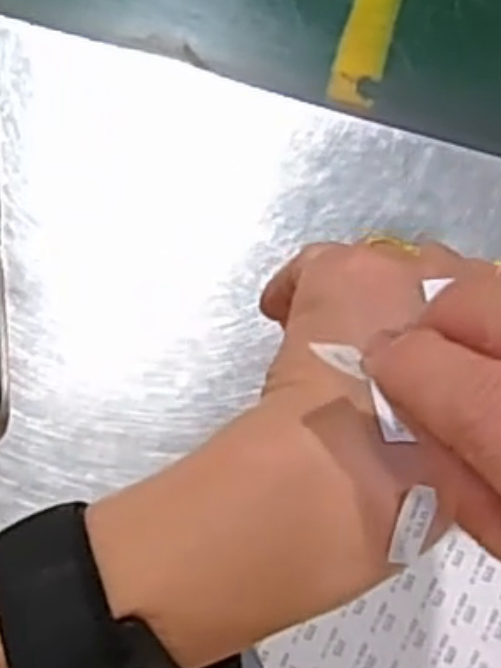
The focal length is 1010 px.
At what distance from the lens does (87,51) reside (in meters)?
0.497

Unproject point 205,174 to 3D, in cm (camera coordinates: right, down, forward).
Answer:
(-2.2, -7.5, 49.4)

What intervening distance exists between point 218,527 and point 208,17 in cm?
35.8

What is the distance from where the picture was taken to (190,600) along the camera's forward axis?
234 mm

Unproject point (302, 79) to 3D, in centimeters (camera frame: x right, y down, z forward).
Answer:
(2.6, -12.6, 52.3)

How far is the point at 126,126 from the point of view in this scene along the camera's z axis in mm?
494

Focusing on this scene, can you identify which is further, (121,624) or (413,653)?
(413,653)

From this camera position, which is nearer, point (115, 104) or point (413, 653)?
point (413, 653)

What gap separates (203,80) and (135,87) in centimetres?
3.4

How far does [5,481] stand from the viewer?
43.3cm

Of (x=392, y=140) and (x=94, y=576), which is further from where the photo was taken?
(x=392, y=140)

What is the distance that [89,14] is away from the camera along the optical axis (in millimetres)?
518

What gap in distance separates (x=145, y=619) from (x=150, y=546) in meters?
0.017

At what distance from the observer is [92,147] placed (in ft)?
1.600

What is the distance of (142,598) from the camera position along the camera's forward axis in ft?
0.760

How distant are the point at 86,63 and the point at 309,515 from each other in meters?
0.320

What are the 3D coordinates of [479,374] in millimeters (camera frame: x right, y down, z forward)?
(43, 8, 194)

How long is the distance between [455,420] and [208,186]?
0.320 metres

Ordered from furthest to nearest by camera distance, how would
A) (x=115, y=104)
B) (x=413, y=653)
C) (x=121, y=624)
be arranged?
(x=115, y=104) → (x=413, y=653) → (x=121, y=624)

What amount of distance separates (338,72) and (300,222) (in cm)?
9.0

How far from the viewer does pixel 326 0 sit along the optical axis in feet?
1.766

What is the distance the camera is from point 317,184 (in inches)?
19.53

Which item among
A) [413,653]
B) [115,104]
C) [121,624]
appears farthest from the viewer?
[115,104]
